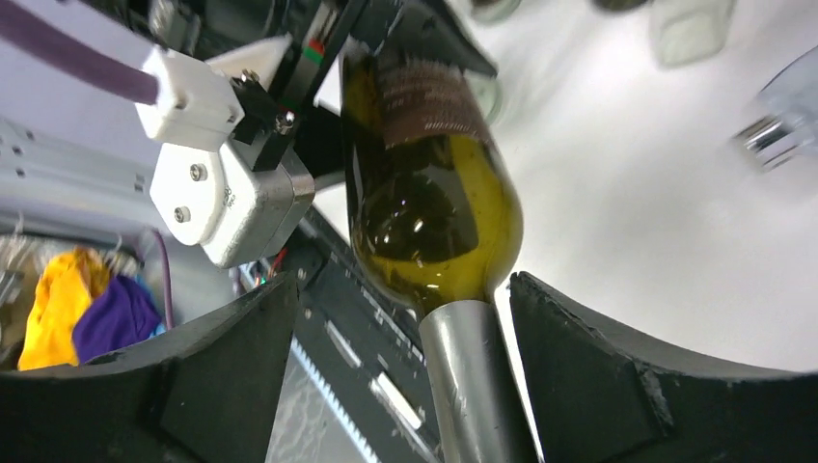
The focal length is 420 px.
Question: Before I do anything, I need to know how wide the olive-green wine bottle @ (433, 203) is.
Answer: Approximately 64 mm.

Question: For this image, determine the depth of the olive-green wine bottle @ (433, 203).
Answer: Approximately 143 mm.

